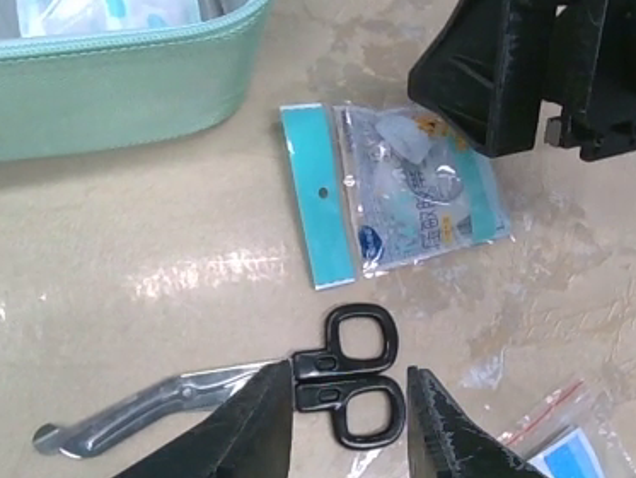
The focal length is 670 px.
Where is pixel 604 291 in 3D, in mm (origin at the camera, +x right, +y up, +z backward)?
(146, -26, -325)

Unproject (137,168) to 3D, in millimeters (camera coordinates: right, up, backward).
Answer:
(-73, 29, -282)

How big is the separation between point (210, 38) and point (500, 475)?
17.1 cm

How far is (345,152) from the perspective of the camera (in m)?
0.306

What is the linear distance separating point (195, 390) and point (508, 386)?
14.2 cm

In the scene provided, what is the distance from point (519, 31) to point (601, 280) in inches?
6.61

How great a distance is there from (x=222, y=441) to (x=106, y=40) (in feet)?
0.469

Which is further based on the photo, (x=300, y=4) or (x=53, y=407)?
(x=300, y=4)

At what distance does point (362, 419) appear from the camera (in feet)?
0.922

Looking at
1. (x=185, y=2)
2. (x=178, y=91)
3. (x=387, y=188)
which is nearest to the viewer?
(x=178, y=91)

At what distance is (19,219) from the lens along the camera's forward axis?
26.7 centimetres

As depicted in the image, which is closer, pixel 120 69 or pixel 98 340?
pixel 120 69

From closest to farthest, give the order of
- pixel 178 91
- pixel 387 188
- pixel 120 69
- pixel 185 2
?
pixel 120 69
pixel 178 91
pixel 185 2
pixel 387 188

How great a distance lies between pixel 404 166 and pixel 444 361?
92mm

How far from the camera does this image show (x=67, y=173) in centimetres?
27.5

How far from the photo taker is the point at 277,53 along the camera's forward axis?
0.309 meters

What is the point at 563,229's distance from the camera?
327 millimetres

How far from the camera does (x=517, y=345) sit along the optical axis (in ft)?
1.005

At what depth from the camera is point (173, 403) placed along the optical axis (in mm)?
261

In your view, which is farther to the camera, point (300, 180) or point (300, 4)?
point (300, 4)

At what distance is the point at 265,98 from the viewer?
0.992ft

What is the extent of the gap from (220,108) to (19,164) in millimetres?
80

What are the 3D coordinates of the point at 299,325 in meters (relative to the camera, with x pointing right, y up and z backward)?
(-0.008, -0.037, -0.283)
